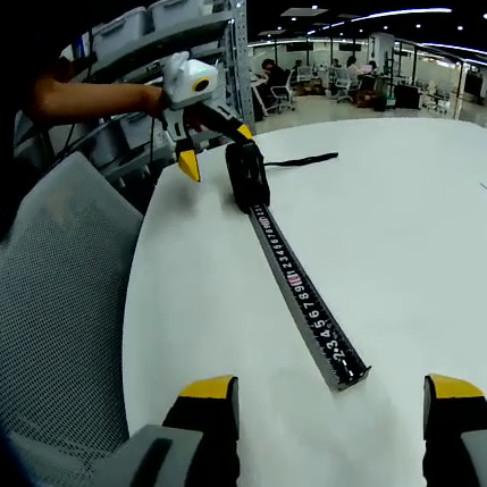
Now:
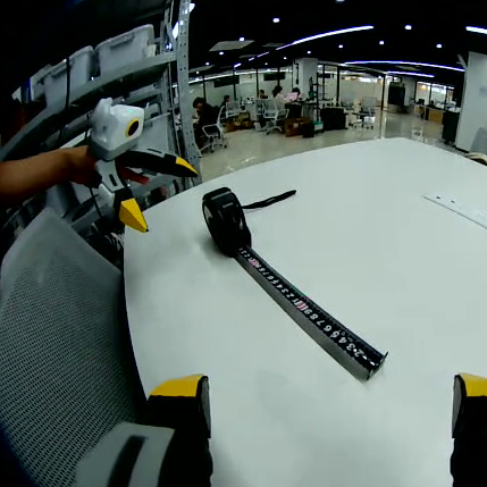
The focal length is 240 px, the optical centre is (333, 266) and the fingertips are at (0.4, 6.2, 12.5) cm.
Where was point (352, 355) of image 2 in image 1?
[329, 357]
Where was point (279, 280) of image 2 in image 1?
[282, 246]
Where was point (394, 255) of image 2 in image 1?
[428, 243]
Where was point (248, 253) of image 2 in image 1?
[262, 211]
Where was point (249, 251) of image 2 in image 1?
[264, 209]
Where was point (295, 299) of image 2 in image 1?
[291, 270]
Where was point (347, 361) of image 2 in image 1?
[322, 363]
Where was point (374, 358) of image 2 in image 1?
[354, 368]
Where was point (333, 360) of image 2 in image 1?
[310, 356]
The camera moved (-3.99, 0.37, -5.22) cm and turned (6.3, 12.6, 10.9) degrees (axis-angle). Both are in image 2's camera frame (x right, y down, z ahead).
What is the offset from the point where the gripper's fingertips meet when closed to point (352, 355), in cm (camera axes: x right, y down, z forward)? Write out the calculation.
Match in image 1: (329, 357)
Lens distortion: small
Without the rotation = (329, 357) rotated by (-6.3, -12.6, -10.9) degrees = (295, 395)
Disparity in x = 295 - 352 = -57 px
Pixels from centre = 295 - 333 = -38 px
Depth = (focal length * move right - pixels from centre * move ahead) / disparity = (240 * (-3.99) - (-38) * (-5.22)) / (-57) = (-957.6 - 198.36) / (-57) = -1155.96 / (-57) = 20.3 cm
Right of the camera ≈ 1.7 cm
Down from the camera ≈ 8.0 cm
Offset = (right, down, depth) - fingertips = (1.7, 8.0, 20.3) - (0.4, 6.2, 12.5) = (1.3, 1.8, 7.8) cm
Is that point where the fingertips would close? no
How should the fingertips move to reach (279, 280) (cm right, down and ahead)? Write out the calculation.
Match in image 1: (282, 246)
Lens distortion: small
Without the rotation = (282, 246) rotated by (-6.3, -12.6, -10.9) degrees = (223, 288)
Disparity in x = 223 - 279 = -56 px
Pixels from centre = 223 - 333 = -110 px
Depth = (focal length * move right - pixels from centre * move ahead) / disparity = (240 * (-3.99) - (-110) * (-5.22)) / (-56) = (-957.6 - 574.2) / (-56) = -1531.8 / (-56) = 27.4 cm
Right of the camera ≈ -6.3 cm
Down from the camera ≈ 1.7 cm
Offset = (right, down, depth) - fingertips = (-6.3, 1.7, 27.4) - (0.4, 6.2, 12.5) = (-6.7, -4.5, 14.9) cm
Is that point where the fingertips would close? no
